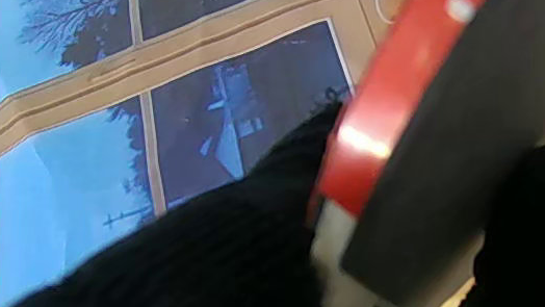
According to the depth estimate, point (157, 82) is sixty-eight centimetres from the camera.
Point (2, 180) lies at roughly seventy-one centimetres from the camera.
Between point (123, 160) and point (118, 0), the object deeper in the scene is point (118, 0).
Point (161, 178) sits sixty-one centimetres from the camera.
